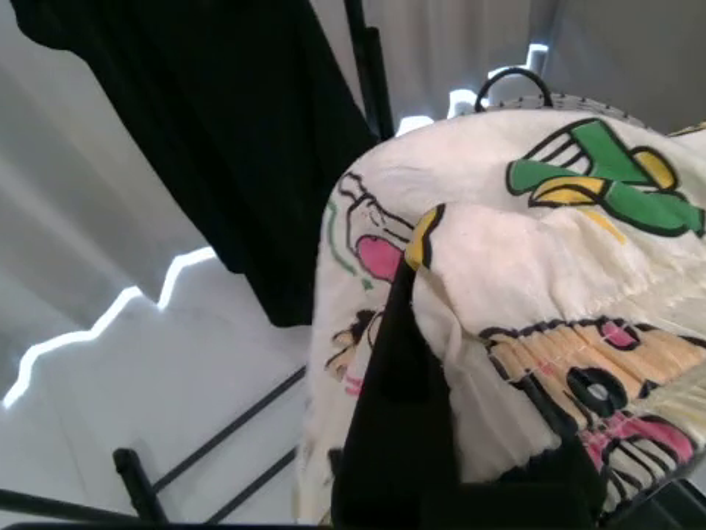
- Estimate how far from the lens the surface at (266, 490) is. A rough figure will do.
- It's 101 centimetres away.
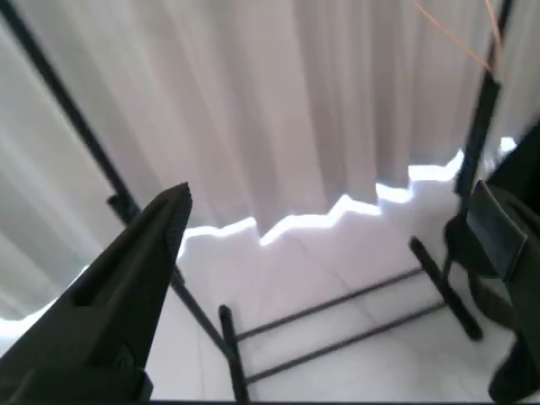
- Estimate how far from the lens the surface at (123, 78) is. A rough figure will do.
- It's 104 centimetres away.
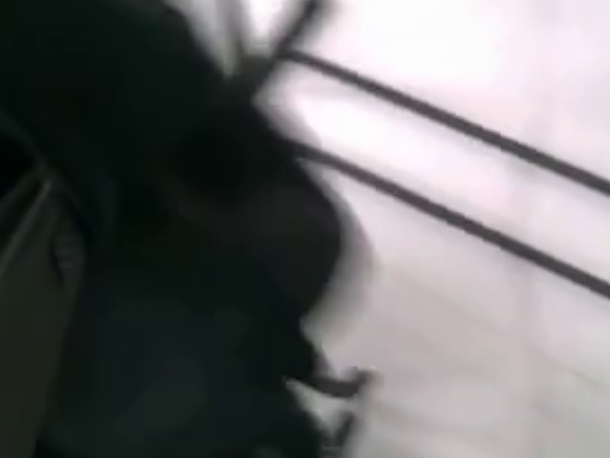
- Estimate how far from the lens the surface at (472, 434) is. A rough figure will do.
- It's 92 centimetres away.
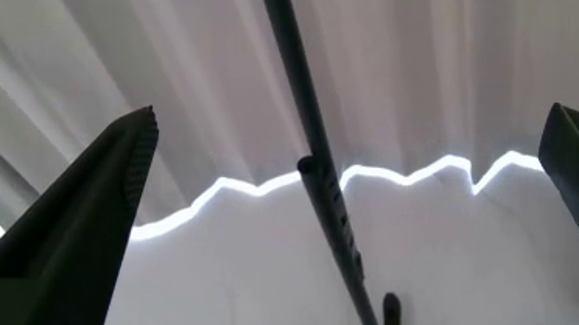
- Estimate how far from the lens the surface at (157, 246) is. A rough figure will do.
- It's 140 centimetres away.
